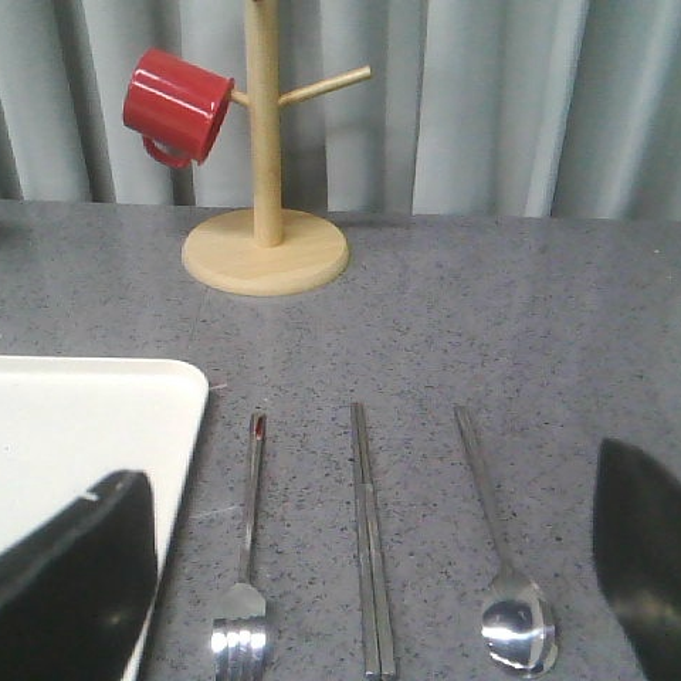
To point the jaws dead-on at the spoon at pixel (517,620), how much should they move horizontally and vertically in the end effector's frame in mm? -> Right by 70 mm, then down by 186 mm.
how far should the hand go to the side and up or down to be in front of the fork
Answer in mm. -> Left by 64 mm, then down by 178 mm.
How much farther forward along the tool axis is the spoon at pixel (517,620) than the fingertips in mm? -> 174 mm.
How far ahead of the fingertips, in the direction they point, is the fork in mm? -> 162 mm.
